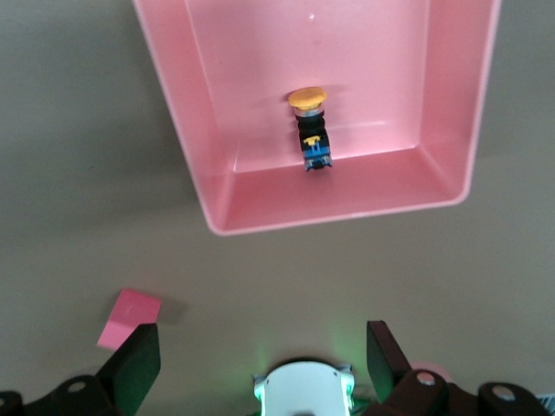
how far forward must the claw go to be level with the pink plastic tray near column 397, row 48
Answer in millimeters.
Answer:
195 mm forward.
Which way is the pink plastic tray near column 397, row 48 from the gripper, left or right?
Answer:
right
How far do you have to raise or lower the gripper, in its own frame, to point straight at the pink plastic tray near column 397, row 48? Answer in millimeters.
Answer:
182 mm up.
